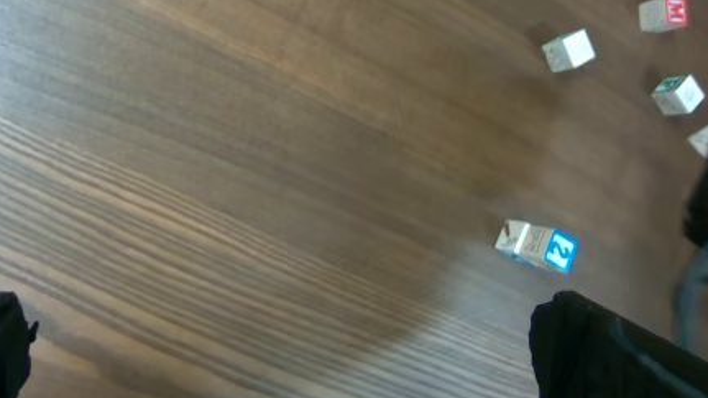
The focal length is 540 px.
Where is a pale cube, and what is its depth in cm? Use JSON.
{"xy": [679, 92], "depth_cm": 54.6}
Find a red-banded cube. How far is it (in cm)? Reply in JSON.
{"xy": [666, 10], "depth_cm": 55.3}
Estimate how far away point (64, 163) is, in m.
0.401
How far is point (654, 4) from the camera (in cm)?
56.4
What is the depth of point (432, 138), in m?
0.491
